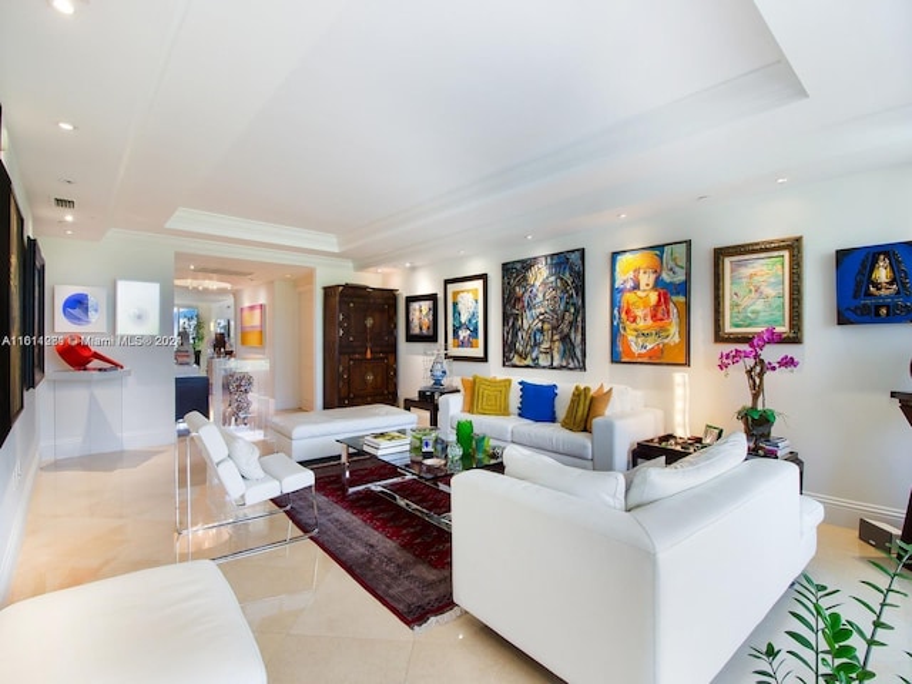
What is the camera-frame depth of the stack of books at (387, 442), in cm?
383.2
